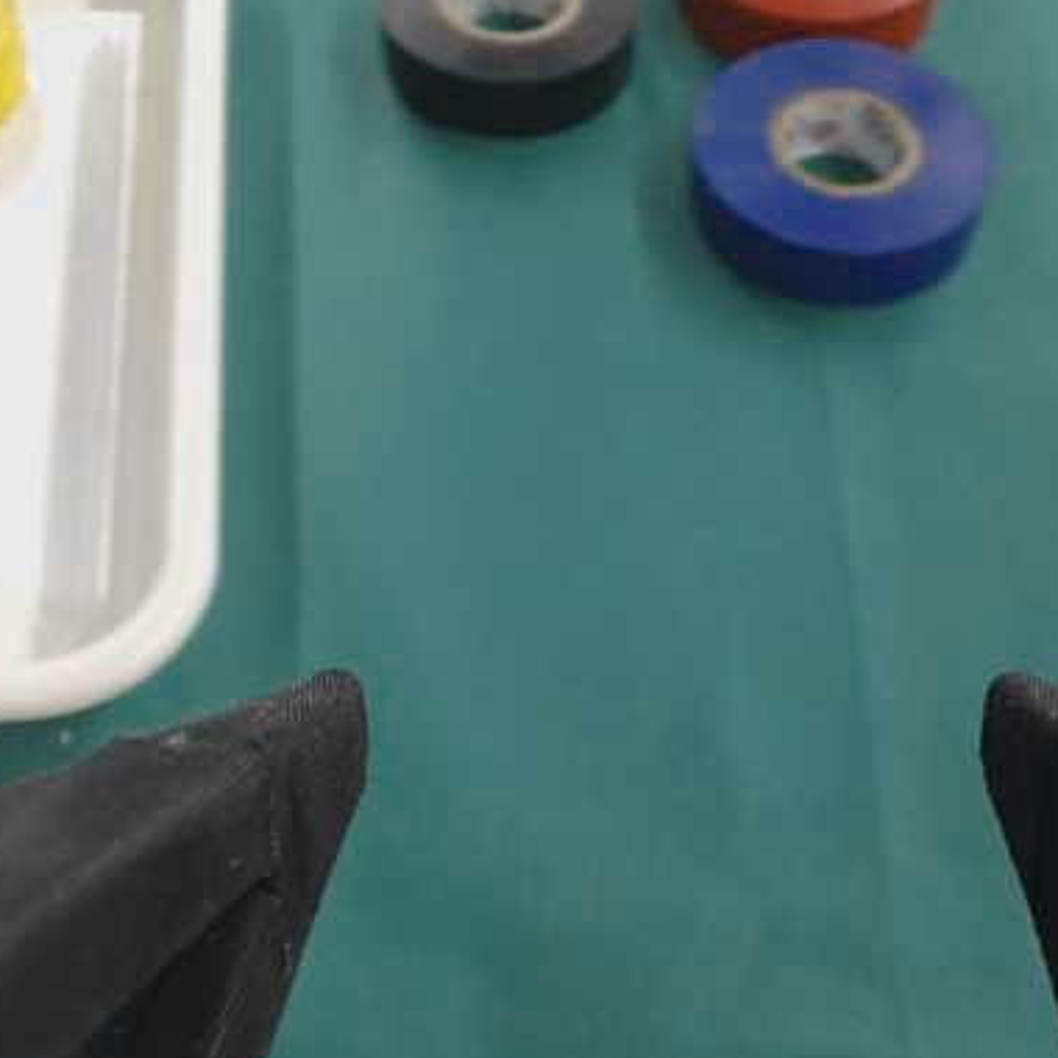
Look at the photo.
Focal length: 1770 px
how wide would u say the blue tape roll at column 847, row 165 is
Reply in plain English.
0.073 m wide.
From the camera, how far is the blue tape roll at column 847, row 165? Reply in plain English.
Around 0.456 m.
